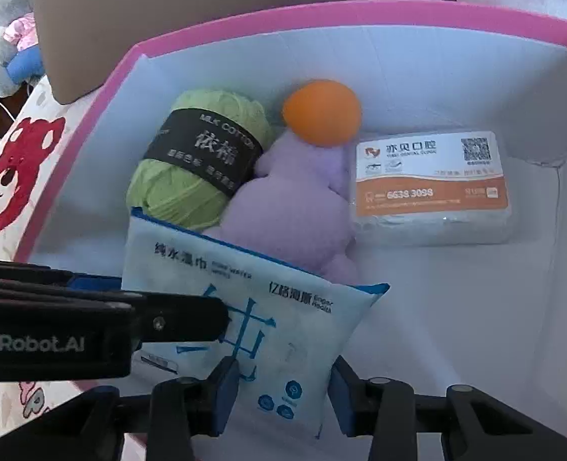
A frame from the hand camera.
Operator: In terms of distance from the camera, by what margin does pixel [468, 370] exceed pixel [70, 306] (millimeters)?
Robot: approximately 87 mm
Operator: How far from pixel [404, 332] is pixel [260, 106] (millimeters)?
Robot: approximately 168 mm
Operator: I'm trying to tell which is farther from the camera, pixel [404, 332] or pixel [260, 106].
Robot: pixel [260, 106]
Operator: How far away from the viewer does pixel [9, 246] sit (millimeters)?
Robot: approximately 403 mm
